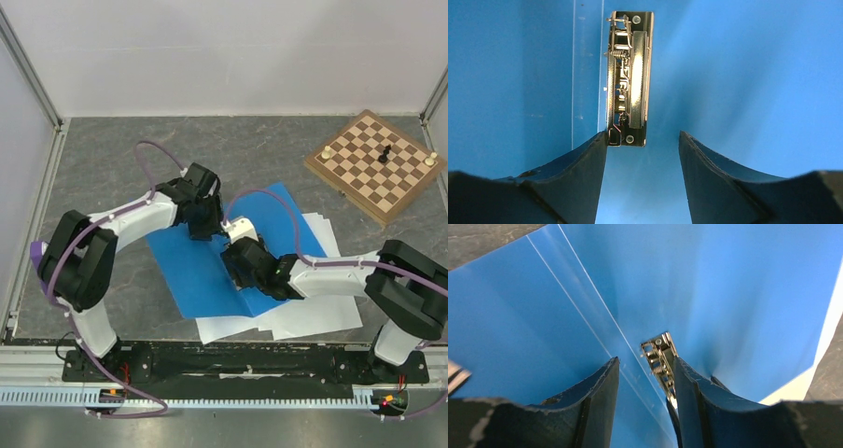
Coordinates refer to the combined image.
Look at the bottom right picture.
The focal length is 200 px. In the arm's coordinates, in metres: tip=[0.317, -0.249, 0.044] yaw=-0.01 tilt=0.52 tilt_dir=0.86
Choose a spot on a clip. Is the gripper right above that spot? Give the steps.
Clip: pixel (659, 357)
Spot straight below the gripper: (632, 340)
Error right in the image ≈ 0.027 m
Error up in the image ≈ -0.024 m
Image right, in the arm's axes = (cos(yaw), sin(yaw)) = (cos(-0.01), sin(-0.01)) = (1.000, -0.010)
Image up, in the arm's axes = (-sin(yaw), cos(yaw)) = (0.010, 1.000)
Move = error right × image right + error up × image up = 0.027 × (1.000, -0.010) + (-0.024) × (0.010, 1.000) = (0.027, -0.024) m
New position = tip + move = (0.317, -0.249) + (0.027, -0.024) = (0.344, -0.273) m
Length of the move = √(0.027² + (-0.024)²) = 0.036 m
Lined up (within 0.02 m)? 0.036 ≥ 0.02, so no
